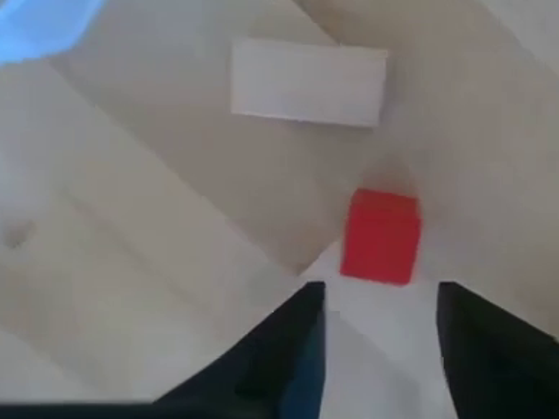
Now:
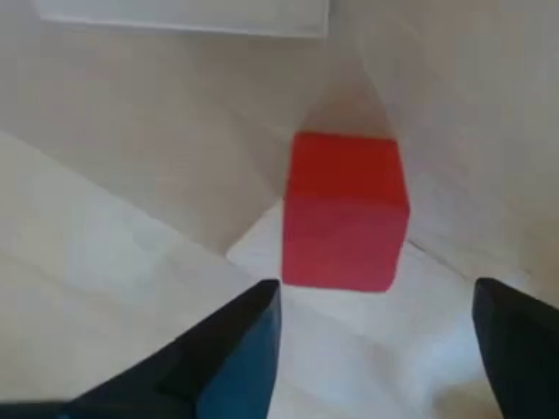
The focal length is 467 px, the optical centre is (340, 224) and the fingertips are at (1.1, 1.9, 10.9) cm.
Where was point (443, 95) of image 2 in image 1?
[448, 171]
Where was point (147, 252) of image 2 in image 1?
[246, 270]
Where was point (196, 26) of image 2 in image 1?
[307, 117]
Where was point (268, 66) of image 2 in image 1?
[343, 146]
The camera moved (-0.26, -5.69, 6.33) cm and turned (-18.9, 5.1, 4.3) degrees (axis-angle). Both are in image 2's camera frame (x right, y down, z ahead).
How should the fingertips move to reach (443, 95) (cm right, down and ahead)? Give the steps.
Same point in image 1: (448, 171)
Lens distortion: small
Without the rotation = (448, 171) rotated by (18.9, -5.1, -4.3) degrees = (403, -2)
Disparity in y = -2 - 95 = -97 px
Pixels from centre = -2 - 224 = -226 px
Depth = (focal length * move down - pixels from centre * move ahead) / disparity = (467 * (-5.69) - (-226) * 6.33) / (-97) = (-2657.23 - (-1430.58)) / (-97) = -1226.65 / (-97) = 12.6 cm
Right of the camera = (x - centre x) * depth / focal length = (443 - 340) * 12.6 / 467 = 2.8 cm
Down from the camera = (y - centre y) * depth / focal length = (95 - 224) * 12.6 / 467 = -3.5 cm
From the fingertips = (right, down, depth) - fingertips = (2.8, -3.5, 12.6) - (1.1, 1.9, 10.9) = (1.7, -5.4, 1.7) cm
Would closing now pinch that exact spot? no
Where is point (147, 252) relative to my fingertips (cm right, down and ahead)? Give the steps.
Same point in image 1: (246, 270)
Lens distortion: small
Without the rotation = (246, 270) rotated by (18.9, -5.1, -4.3) degrees = (197, 122)
Disparity in y = 122 - 252 = -130 px
Pixels from centre = 122 - 224 = -102 px
Depth = (focal length * move down - pixels from centre * move ahead) / disparity = (467 * (-5.69) - (-102) * 6.33) / (-130) = (-2657.23 - (-645.66)) / (-130) = -2011.57 / (-130) = 15.5 cm
Right of the camera = (x - centre x) * depth / focal length = (147 - 340) * 15.5 / 467 = -6.4 cm
Down from the camera = (y - centre y) * depth / focal length = (252 - 224) * 15.5 / 467 = 0.9 cm
From the fingertips = (right, down, depth) - fingertips = (-6.4, 0.9, 15.5) - (1.1, 1.9, 10.9) = (-7.5, -1.0, 4.6) cm
Would closing now pinch that exact spot? no
